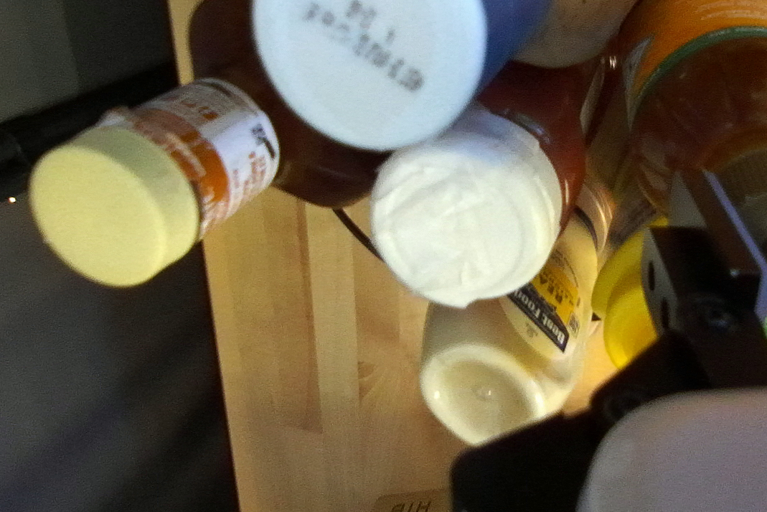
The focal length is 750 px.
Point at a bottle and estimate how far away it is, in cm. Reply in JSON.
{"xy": [473, 195], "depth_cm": 20.0}
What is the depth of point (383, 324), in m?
0.455
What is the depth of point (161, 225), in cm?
15.9
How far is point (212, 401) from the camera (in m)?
0.762
